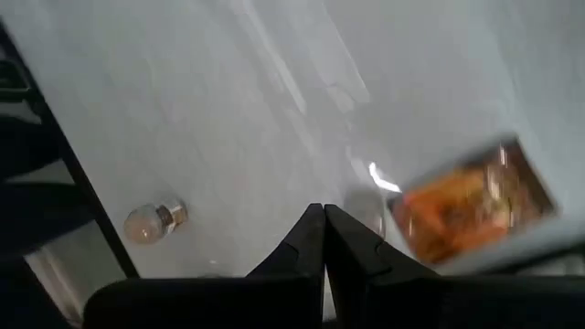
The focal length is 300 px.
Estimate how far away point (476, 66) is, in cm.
25.5
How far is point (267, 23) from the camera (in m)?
0.292
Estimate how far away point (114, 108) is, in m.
0.350
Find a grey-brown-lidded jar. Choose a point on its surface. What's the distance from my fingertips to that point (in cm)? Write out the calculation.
Where the fingertips would meet: at (325, 215), depth ≈ 10.9 cm
Grey-brown-lidded jar: at (151, 219), depth ≈ 30.0 cm
Ahead = object depth - fingertip depth = 30.0 - 10.9 = 19.1 cm
Right of the fingertips ≈ -15.9 cm
Down from the fingertips ≈ 3.7 cm
Distance = √(ahead² + right² + down²) = √(19.1² + (-15.9)² + 3.7²) = 25.1 cm
